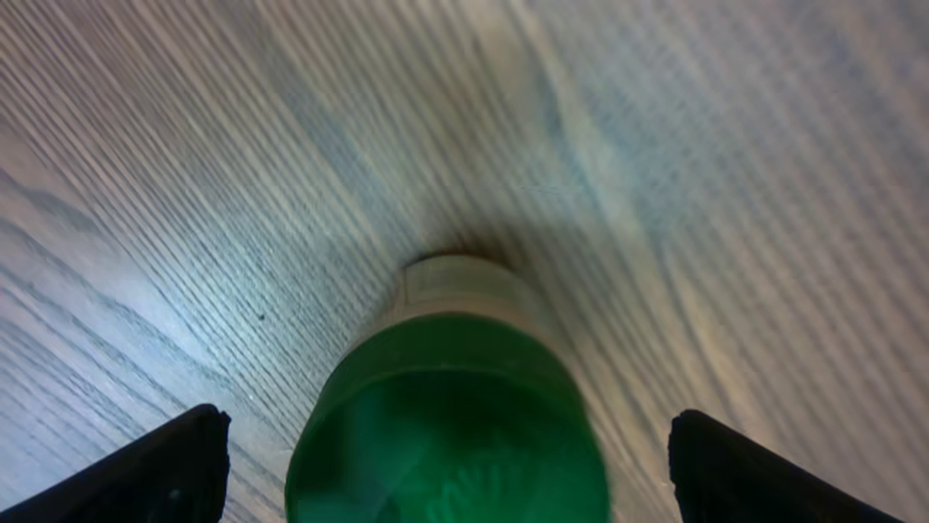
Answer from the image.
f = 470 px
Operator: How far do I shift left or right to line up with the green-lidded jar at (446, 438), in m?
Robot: Estimate: 0.002 m left.
